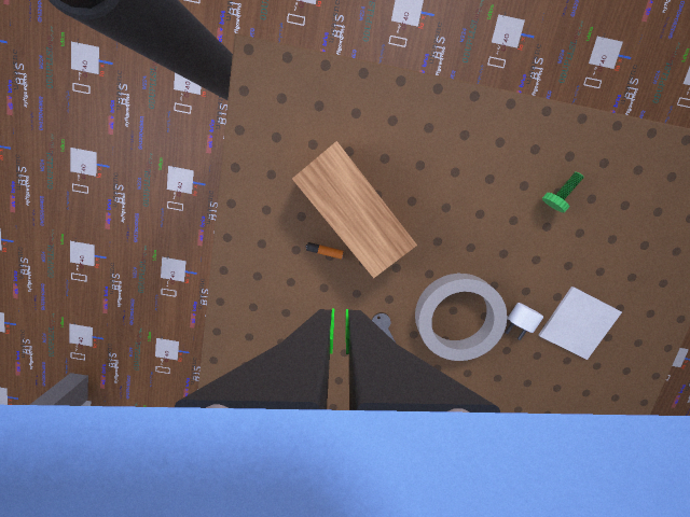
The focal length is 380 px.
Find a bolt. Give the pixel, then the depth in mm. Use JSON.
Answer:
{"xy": [562, 194], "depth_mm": 425}

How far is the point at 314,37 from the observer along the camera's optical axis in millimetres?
1230

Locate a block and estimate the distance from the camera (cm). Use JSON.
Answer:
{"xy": [354, 210], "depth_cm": 38.6}

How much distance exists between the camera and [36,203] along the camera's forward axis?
4.449ft

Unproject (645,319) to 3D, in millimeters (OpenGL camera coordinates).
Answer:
(386, -78, -483)

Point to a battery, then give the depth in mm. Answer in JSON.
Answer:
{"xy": [325, 250], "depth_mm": 446}

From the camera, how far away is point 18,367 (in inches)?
59.84

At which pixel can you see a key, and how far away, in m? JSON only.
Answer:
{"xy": [383, 323], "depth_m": 0.478}

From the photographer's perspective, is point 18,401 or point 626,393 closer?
point 626,393

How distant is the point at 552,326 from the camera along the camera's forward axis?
0.48 meters

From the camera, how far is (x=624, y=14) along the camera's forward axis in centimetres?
122.0

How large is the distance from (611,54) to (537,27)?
0.27 metres

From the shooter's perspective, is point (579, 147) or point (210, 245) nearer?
point (579, 147)

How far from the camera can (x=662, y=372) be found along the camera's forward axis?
50.2cm

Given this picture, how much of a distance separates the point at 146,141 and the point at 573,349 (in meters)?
1.39

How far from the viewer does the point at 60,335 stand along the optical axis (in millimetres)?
1486

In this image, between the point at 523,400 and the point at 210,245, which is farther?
the point at 210,245

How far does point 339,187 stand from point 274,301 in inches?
6.93

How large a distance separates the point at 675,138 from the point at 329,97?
395 mm

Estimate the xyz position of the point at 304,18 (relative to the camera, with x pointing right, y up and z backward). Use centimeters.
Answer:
(-13.1, 77.6, -121.6)

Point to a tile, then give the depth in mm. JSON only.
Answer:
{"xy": [579, 323], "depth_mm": 479}

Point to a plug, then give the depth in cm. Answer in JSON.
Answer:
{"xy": [524, 319], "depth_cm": 45.7}

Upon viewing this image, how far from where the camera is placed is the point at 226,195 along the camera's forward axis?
43.9cm
